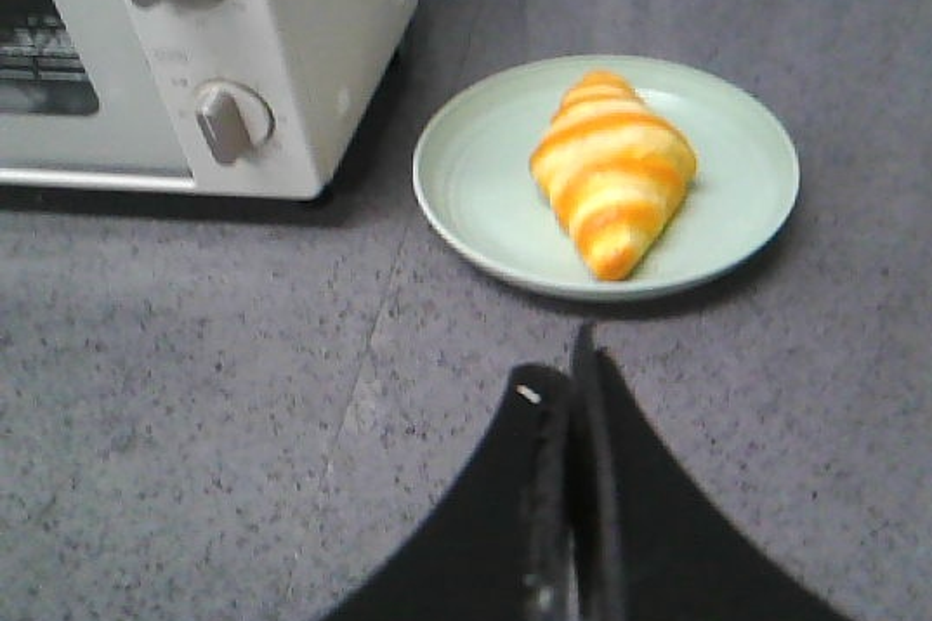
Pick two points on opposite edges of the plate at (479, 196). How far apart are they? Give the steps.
Physical size ≈ 19.2 cm
Edge pixels: (413, 178), (797, 178)
Apparent size = 797 - 413 = 384 px
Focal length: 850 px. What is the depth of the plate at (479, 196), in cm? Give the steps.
Distance from the camera = focal length × physical size / apparent size = 850 × 19.2 / 384 = 42.5 cm
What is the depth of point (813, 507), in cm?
32.0
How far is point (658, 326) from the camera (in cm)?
38.9
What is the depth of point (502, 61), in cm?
57.1
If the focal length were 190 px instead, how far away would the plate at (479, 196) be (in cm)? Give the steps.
Distance from the camera = focal length × physical size / apparent size = 190 × 19.2 / 384 = 9.5 cm
